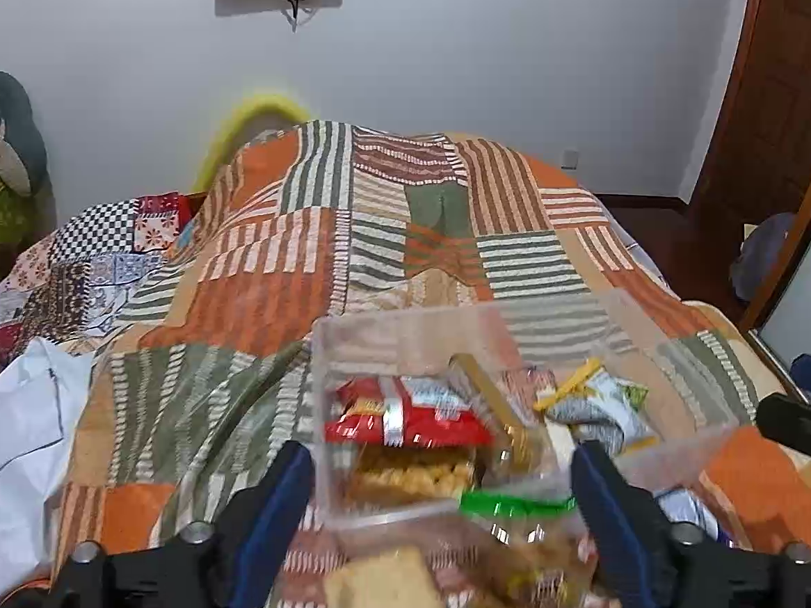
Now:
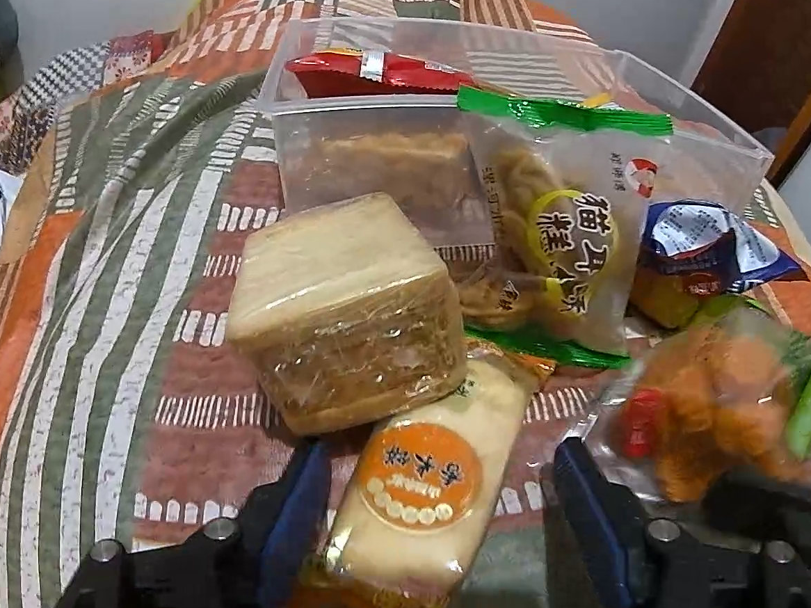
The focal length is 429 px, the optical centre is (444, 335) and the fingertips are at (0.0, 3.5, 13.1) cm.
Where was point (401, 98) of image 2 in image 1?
[419, 510]
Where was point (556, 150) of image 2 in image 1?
[529, 541]
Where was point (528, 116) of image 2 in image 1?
[513, 512]
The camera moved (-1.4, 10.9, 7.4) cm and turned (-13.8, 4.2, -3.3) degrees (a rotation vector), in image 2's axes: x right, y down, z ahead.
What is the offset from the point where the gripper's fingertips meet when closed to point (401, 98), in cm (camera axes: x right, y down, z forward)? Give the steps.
Match in image 1: (419, 510)
Lens distortion: too large to triangulate
Depth ≈ 12.3 cm
Right of the camera ≈ -1.4 cm
Down from the camera ≈ -7.7 cm
From the fingertips = (right, down, depth) - fingertips = (-1.4, -7.7, 12.3) - (0.0, 3.5, 13.1) = (-1.4, -11.2, -0.8) cm
Between the fingers? no
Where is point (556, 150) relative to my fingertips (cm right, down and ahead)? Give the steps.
Match in image 1: (529, 541)
Lens distortion: too large to triangulate
Depth ≈ 12.2 cm
Right of the camera ≈ 3.5 cm
Down from the camera ≈ -5.8 cm
From the fingertips = (right, down, depth) - fingertips = (3.5, -5.8, 12.2) - (0.0, 3.5, 13.1) = (3.5, -9.3, -0.9) cm
Between the fingers? no
